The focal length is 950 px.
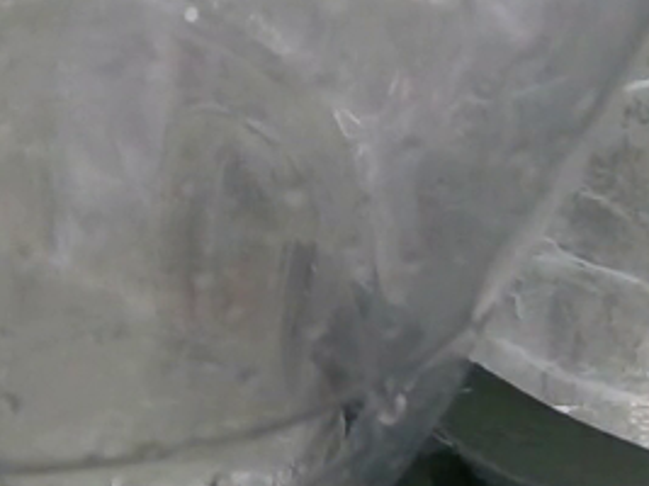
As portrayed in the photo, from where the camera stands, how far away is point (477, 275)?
10.60 inches

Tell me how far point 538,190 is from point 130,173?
0.113 metres

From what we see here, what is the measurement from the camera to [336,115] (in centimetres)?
27.1

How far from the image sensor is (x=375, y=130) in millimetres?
271

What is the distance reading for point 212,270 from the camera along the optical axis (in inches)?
10.46

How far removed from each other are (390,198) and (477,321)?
40 millimetres

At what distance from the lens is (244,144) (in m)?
0.268

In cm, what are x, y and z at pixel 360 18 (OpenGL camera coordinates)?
(1.0, 6.5, -27.5)

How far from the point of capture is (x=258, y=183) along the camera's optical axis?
268mm

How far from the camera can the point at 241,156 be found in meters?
0.268

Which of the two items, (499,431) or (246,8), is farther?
(246,8)

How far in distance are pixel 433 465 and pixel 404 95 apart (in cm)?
20.3

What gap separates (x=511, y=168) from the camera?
0.272 m

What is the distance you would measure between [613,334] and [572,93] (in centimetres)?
6.6

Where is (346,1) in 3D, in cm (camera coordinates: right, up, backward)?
(0.6, 7.0, -27.5)

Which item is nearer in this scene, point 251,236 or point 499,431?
point 499,431

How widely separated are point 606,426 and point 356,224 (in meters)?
0.080

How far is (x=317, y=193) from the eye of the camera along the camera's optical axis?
0.268 meters

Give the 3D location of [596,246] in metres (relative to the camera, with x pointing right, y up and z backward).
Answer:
(0.069, 0.000, -0.261)

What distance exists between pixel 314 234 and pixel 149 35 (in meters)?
0.076
